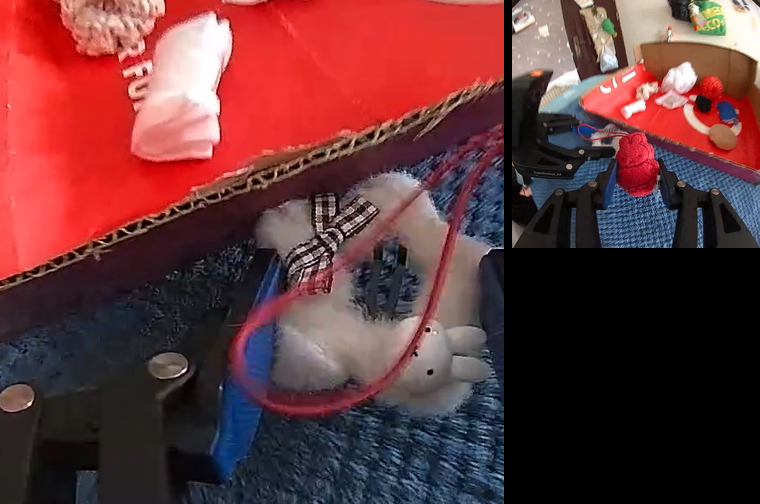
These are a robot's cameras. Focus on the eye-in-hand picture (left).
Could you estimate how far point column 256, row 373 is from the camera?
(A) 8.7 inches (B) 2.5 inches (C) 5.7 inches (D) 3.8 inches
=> D
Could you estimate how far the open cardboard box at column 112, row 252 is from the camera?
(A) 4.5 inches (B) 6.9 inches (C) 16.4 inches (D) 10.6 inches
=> A
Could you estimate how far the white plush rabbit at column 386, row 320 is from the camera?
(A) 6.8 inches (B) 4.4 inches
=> B
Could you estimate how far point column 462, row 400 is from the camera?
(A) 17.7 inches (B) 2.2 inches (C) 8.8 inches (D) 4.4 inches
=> D
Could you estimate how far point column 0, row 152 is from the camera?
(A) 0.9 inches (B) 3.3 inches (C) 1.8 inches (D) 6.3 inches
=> D
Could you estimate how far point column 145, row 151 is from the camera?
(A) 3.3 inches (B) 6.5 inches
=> B
